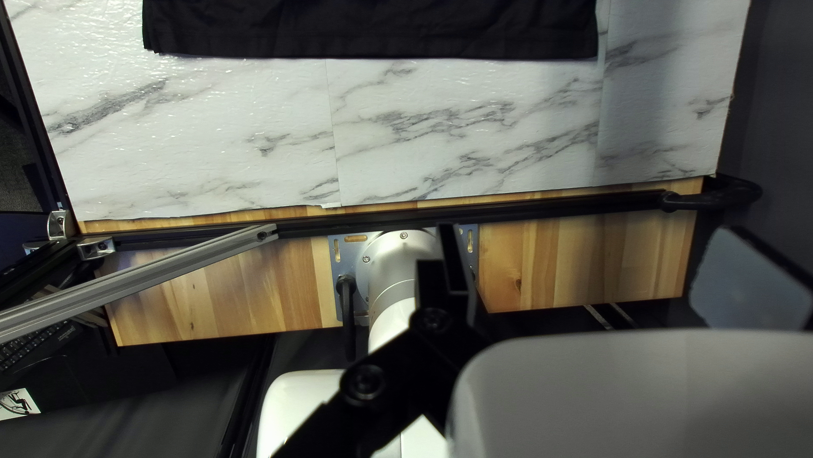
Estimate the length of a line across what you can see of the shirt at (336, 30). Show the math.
Real size ≈ 47.3 cm
Edges: (142, 30), (596, 30)
Apparent size = 596 − 142 = 454 px
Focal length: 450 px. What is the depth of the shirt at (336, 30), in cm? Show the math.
Distance from the camera = focal length × real size / apparent size = 450 × 47.3 / 454 = 46.9 cm
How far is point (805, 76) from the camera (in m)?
0.482
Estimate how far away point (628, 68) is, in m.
0.499
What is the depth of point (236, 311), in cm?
58.2
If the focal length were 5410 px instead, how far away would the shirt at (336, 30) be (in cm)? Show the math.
Distance from the camera = focal length × real size / apparent size = 5410 × 47.3 / 454 = 563.6 cm
